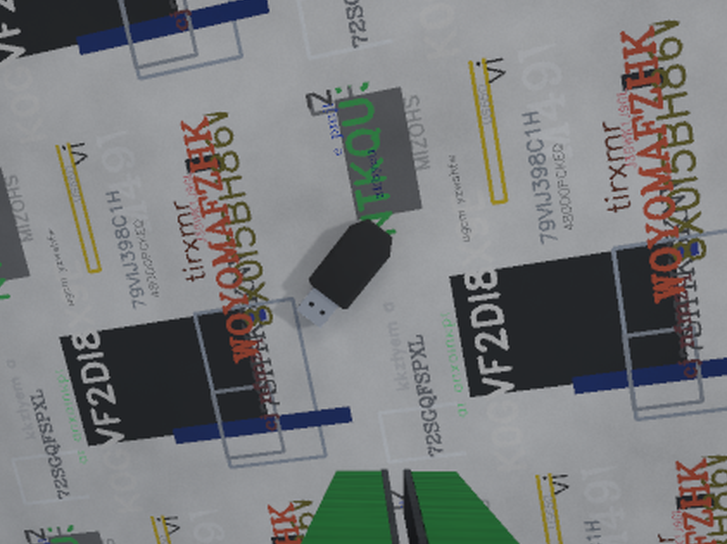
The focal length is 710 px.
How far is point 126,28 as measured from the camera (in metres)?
0.26

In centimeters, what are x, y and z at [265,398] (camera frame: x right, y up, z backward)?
(-4.0, -5.1, -28.9)

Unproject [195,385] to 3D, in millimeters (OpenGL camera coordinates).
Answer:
(-69, -46, -290)

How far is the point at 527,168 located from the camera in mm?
257

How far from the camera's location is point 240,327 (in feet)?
0.92

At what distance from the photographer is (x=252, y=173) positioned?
265 millimetres

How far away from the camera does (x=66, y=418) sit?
29.8 centimetres

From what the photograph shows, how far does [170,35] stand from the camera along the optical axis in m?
0.25

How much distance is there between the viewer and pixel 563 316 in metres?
0.27

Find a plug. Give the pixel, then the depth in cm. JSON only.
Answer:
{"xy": [346, 270], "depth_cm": 26.5}

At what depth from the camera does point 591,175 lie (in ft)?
0.84
